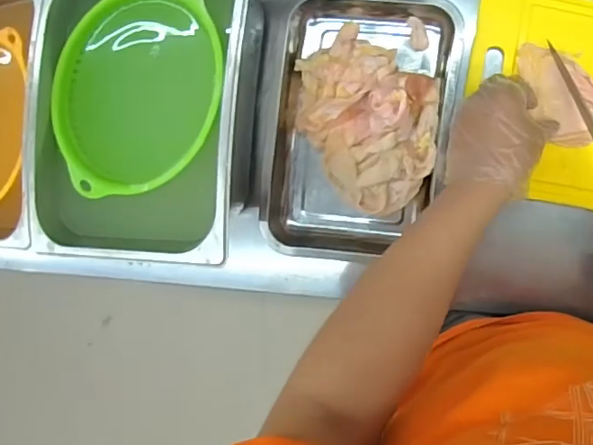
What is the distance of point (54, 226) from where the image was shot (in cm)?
64.8

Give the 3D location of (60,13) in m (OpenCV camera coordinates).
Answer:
(-0.285, -0.239, 0.561)

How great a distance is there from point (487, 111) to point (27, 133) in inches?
19.96

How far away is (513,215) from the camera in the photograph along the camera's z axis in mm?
608

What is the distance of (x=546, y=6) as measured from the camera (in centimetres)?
54.3

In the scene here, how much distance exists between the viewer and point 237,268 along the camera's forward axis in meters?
0.682

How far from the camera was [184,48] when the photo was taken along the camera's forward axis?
568mm

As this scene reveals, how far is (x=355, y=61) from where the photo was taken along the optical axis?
0.594 meters

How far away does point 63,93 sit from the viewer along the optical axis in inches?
23.61

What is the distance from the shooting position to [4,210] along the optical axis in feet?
2.013

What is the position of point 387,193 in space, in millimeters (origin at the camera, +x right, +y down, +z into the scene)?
(100, -32, 608)

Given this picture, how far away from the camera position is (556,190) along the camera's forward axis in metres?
0.582

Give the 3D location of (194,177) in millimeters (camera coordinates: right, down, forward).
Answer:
(-108, -48, 572)
